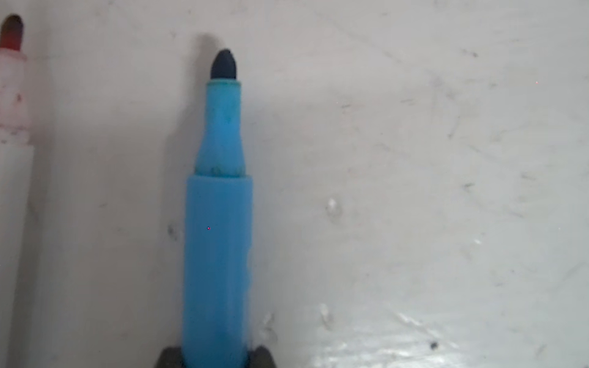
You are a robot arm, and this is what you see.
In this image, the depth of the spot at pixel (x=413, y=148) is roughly 107 mm.
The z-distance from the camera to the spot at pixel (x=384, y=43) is 102 mm.
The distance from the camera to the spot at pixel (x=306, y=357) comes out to 107 mm.
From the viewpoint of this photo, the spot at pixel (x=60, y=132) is 87 mm away.
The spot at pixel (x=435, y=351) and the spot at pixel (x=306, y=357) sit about 31 mm from each other.
